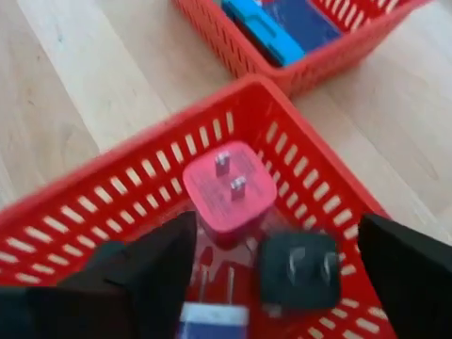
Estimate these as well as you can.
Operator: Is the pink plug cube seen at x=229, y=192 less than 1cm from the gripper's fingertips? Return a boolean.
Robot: false
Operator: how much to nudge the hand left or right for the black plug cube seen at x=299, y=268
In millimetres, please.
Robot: right by 10mm
